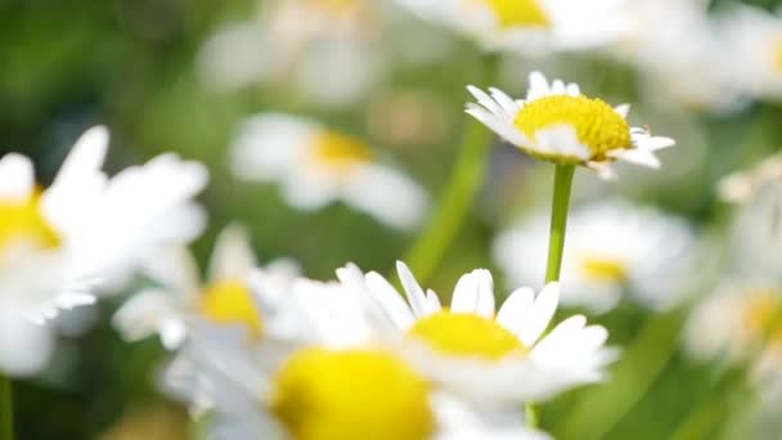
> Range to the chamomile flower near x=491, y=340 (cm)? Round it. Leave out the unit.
20
